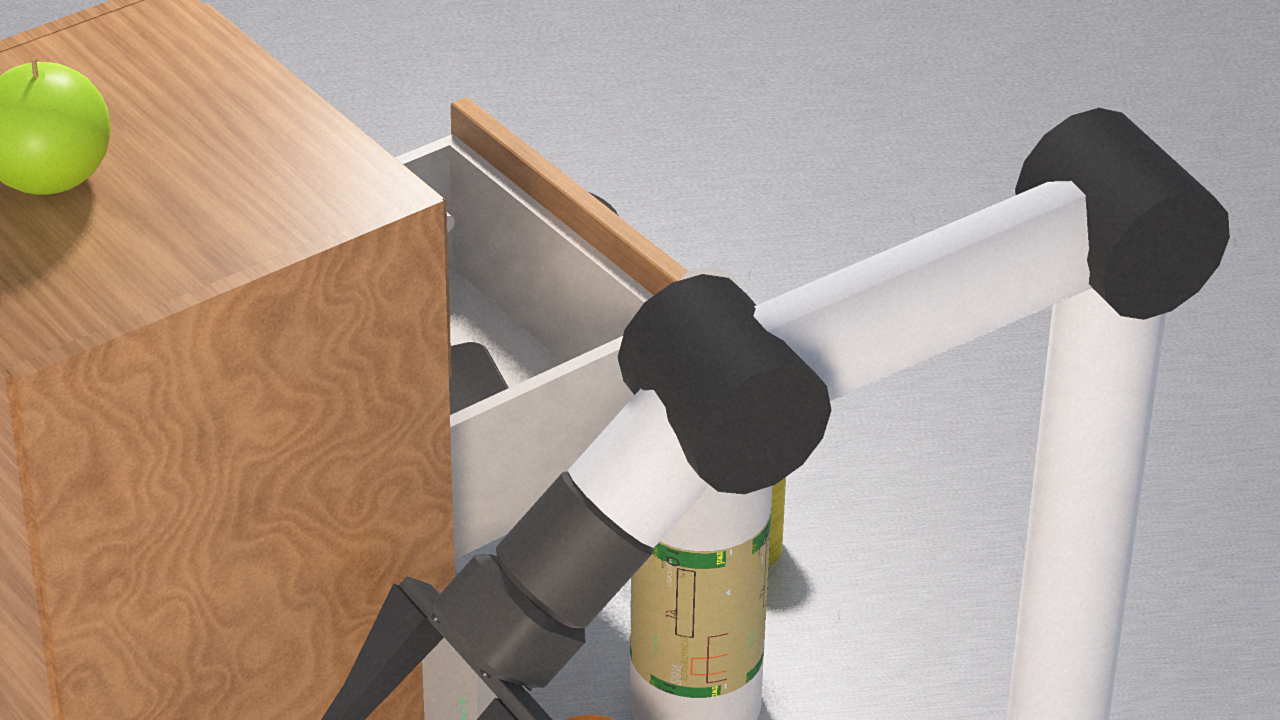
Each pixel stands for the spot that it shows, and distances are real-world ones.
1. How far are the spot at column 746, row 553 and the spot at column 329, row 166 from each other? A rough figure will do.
Approx. 1 ft
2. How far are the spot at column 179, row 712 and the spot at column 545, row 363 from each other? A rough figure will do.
Approx. 1 ft
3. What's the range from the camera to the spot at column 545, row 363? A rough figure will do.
Approx. 6 ft
